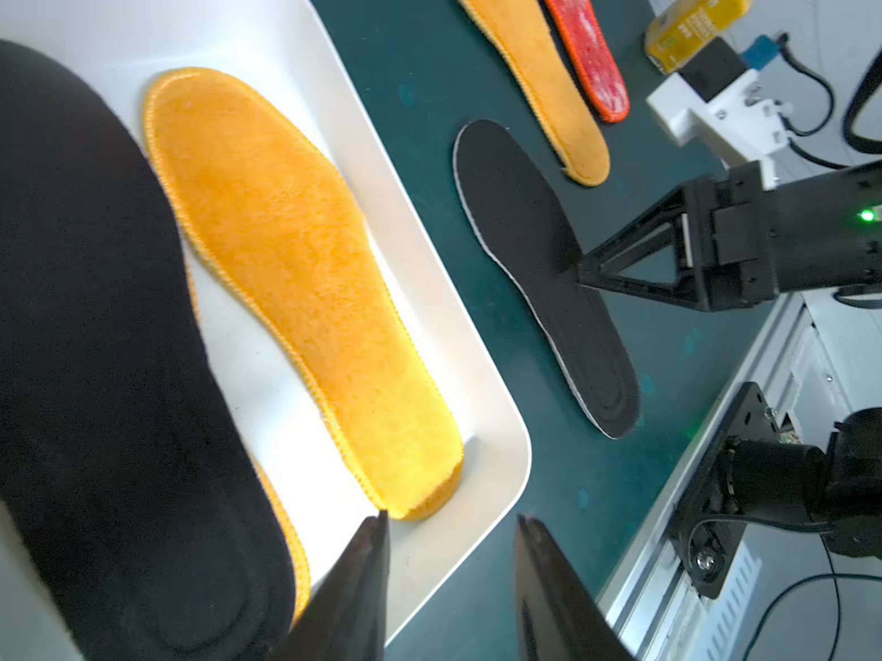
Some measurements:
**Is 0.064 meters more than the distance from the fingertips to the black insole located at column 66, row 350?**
No.

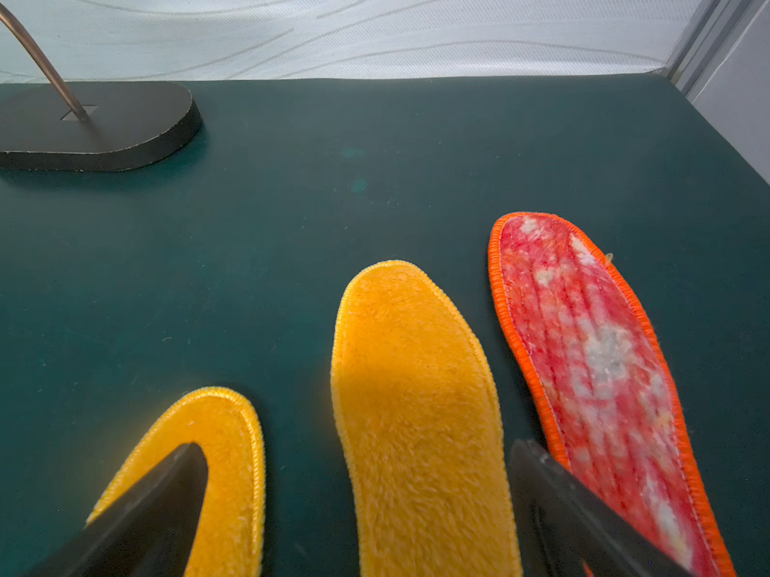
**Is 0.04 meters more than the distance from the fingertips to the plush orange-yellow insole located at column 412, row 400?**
No.

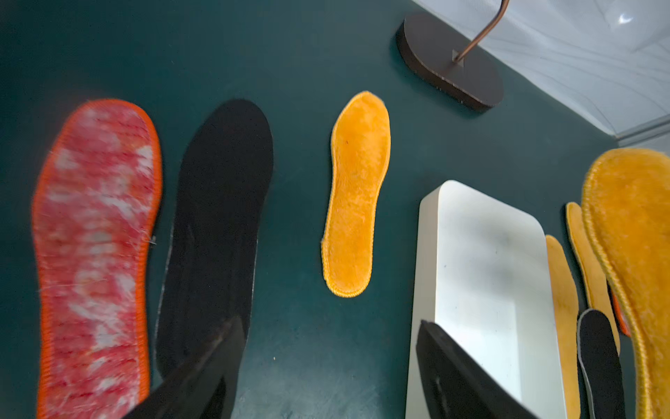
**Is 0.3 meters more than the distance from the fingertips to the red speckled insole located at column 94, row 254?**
Yes.

